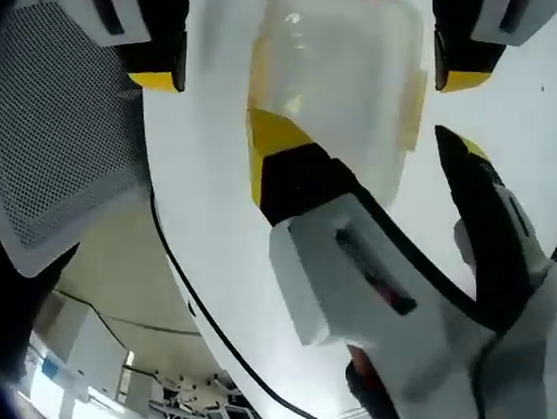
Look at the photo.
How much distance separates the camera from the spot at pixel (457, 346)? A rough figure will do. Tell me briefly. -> About 36 mm.
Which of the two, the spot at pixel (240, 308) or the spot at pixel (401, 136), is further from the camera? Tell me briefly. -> That would be the spot at pixel (240, 308).
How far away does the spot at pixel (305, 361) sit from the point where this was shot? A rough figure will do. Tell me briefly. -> Roughly 422 mm from the viewpoint.
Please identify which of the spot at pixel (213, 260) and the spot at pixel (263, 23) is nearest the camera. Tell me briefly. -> The spot at pixel (263, 23) is in front.
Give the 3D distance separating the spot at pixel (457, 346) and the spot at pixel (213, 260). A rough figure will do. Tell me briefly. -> roughly 272 mm
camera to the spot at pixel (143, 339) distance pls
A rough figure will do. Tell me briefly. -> Estimated at 1786 mm.
